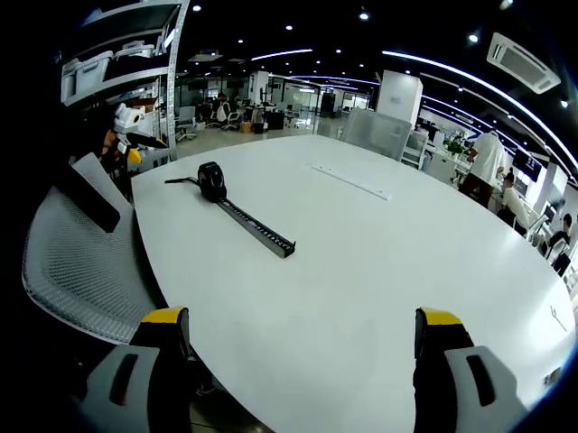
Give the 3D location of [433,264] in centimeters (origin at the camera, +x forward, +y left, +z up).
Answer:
(33.2, -30.1, -9.6)

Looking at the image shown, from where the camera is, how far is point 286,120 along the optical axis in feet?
17.05

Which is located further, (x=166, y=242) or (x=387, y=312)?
(x=166, y=242)

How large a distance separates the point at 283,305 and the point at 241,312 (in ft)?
0.19

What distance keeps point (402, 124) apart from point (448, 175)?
2.15 meters

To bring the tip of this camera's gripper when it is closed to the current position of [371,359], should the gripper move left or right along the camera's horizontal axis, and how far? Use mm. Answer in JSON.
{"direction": "right", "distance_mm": 93}

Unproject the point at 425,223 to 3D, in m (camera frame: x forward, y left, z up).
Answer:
(0.466, -0.377, -0.006)

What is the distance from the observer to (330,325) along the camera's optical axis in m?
0.23

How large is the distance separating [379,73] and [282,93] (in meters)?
3.27

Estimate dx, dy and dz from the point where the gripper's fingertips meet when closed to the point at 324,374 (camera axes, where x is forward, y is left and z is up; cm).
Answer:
(4.4, -2.9, -11.9)

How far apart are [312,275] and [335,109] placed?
6.64 metres

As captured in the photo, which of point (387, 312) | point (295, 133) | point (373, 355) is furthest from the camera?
point (295, 133)

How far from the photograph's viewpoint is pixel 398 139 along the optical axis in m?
1.01

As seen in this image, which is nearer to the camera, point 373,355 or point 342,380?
point 342,380

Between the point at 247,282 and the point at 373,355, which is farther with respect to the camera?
the point at 247,282

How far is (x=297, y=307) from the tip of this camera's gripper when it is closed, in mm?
134

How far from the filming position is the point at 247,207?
0.43 meters

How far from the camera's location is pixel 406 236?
0.41 m

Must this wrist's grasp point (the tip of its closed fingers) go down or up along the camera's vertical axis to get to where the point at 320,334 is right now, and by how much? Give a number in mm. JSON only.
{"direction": "down", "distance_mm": 84}

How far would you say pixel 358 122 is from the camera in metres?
1.18

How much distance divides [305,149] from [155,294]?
866 mm

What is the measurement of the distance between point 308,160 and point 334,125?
5302 millimetres

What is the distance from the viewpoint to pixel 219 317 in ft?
0.71

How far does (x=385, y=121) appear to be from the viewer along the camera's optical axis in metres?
1.05

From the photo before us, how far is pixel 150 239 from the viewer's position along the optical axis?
0.31m

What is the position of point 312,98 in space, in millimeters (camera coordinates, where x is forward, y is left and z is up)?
(5579, -574, 4189)

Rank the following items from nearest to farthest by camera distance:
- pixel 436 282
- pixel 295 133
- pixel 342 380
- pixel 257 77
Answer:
pixel 342 380 < pixel 436 282 < pixel 295 133 < pixel 257 77
